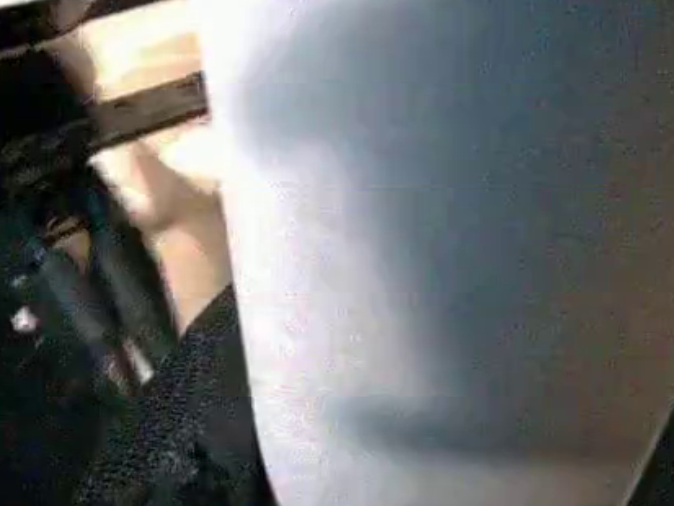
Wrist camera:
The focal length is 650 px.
Question: What's the z-distance of pixel (544,500) from the camera?
Answer: about 0.061m

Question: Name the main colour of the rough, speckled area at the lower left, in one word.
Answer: Black

Question: Pixel (164,434) and the spot seen at (449,175): which one is nearer to the camera?
Answer: the spot seen at (449,175)

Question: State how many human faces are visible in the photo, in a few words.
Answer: None

Question: Camera distance of pixel (527,505)?
Answer: about 0.061m

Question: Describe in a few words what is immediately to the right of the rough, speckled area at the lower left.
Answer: A large, smooth whitish-grey object

Question: Looking at this photo, what's the depth of pixel (604,469)?
Answer: about 0.060m

